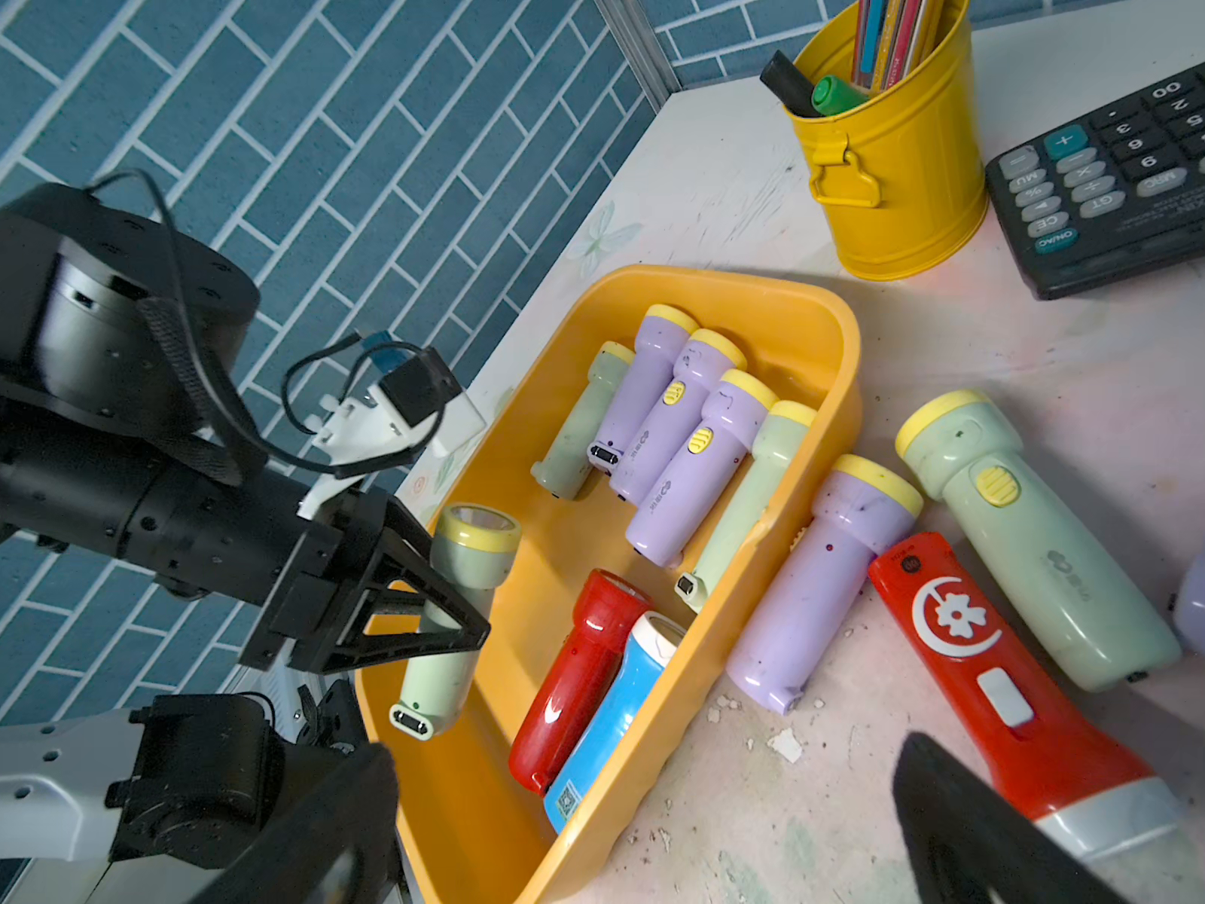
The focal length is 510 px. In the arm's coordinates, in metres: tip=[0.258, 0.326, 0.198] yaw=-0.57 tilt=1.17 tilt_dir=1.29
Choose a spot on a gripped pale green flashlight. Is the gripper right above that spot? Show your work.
Gripped pale green flashlight: pixel (436, 679)
Going straight down, the gripper lands at: (872, 817)
Offset right in the picture ~ -0.175 m
Offset up in the picture ~ 0.054 m
Picture right, in the arm's axes = (cos(yaw), sin(yaw)) = (cos(-0.57), sin(-0.57)) = (0.842, -0.540)
Picture up, in the arm's axes = (-sin(yaw), cos(yaw)) = (0.540, 0.842)
Move = offset right * picture right + offset up * picture up = -0.175 * (0.842, -0.540) + 0.054 * (0.540, 0.842) = (-0.118, 0.140) m
New position = tip + move = (0.258, 0.326) + (-0.118, 0.140) = (0.140, 0.466) m
Length of the move = sqrt((-0.118)**2 + 0.140**2) = 0.183 m
Lined up (within 0.02 m)? 0.183 >= 0.02, so no
